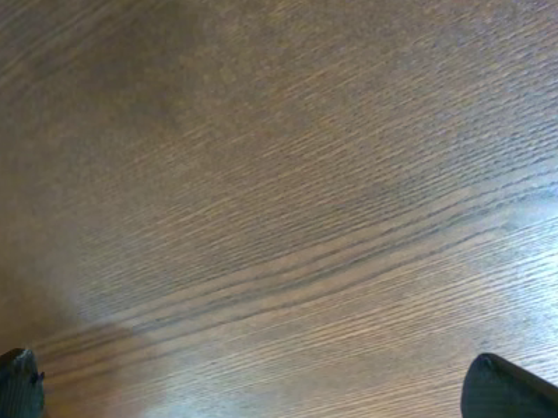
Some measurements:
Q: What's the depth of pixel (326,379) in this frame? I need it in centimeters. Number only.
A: 26.1
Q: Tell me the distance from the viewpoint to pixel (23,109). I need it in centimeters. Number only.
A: 24.4
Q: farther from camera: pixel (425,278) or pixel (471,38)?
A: pixel (425,278)
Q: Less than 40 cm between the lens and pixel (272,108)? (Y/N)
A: Y
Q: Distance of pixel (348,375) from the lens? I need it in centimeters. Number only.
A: 25.8
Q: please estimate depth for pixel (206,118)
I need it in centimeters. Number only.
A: 22.8
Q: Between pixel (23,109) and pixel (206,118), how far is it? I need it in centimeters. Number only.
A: 10.8
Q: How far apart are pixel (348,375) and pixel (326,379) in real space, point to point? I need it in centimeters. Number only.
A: 1.3
